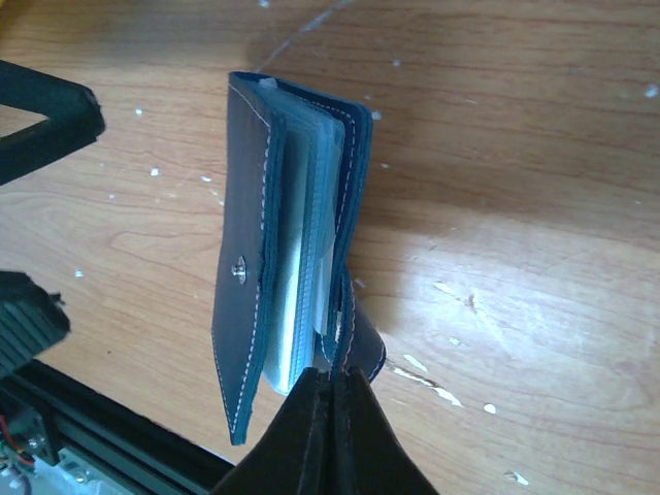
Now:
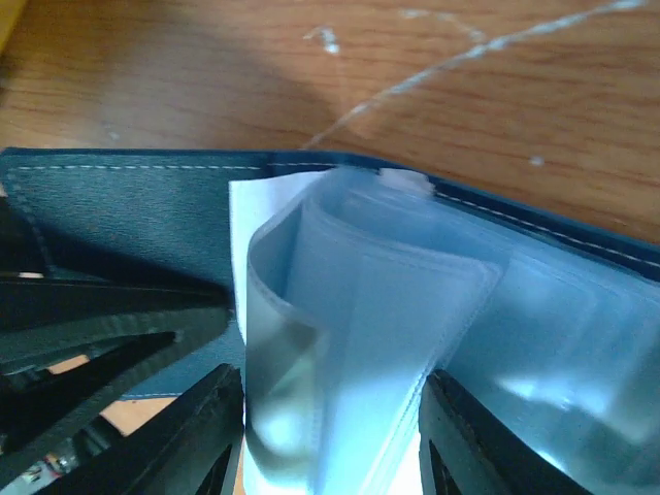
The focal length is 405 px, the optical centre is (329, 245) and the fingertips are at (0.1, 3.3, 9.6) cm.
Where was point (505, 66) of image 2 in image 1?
[371, 3]
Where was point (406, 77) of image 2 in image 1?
[313, 18]
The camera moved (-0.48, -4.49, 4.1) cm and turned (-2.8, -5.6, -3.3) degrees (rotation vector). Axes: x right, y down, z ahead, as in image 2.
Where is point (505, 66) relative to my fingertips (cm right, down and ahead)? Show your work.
In image 1: (371, 3)
Lens distortion: small
With the camera's turn undone = (371, 3) rotated by (2.8, 5.6, 3.3) degrees = (429, -25)
Parallax in y = -25 - 66 = -91 px
Pixels from centre = -25 - 245 = -270 px
Depth = (focal length * move down - pixels from centre * move ahead) / parallax = (405 * (-4.49) - (-270) * 4.1) / (-91) = (-1818.45 - (-1107)) / (-91) = -711.45 / (-91) = 7.8 cm
Right of the camera = (x - centre x) * depth / focal length = (505 - 329) * 7.8 / 405 = 3.4 cm
Down from the camera = (y - centre y) * depth / focal length = (66 - 245) * 7.8 / 405 = -3.4 cm
Offset = (right, down, depth) - fingertips = (3.4, -3.4, 7.8) - (0.1, 3.3, 9.6) = (3.3, -6.7, -1.8) cm
Between the fingers? no
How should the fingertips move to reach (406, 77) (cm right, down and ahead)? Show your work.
In image 1: (313, 18)
Lens distortion: small
With the camera's turn undone = (313, 18) rotated by (2.8, 5.6, 3.3) degrees = (367, -9)
Parallax in y = -9 - 77 = -86 px
Pixels from centre = -9 - 245 = -254 px
Depth = (focal length * move down - pixels from centre * move ahead) / parallax = (405 * (-4.49) - (-254) * 4.1) / (-86) = (-1818.45 - (-1041.4)) / (-86) = -777.05 / (-86) = 9.0 cm
Right of the camera = (x - centre x) * depth / focal length = (406 - 329) * 9.0 / 405 = 1.7 cm
Down from the camera = (y - centre y) * depth / focal length = (77 - 245) * 9.0 / 405 = -3.7 cm
Offset = (right, down, depth) - fingertips = (1.7, -3.7, 9.0) - (0.1, 3.3, 9.6) = (1.6, -7.0, -0.6) cm
Between the fingers? no
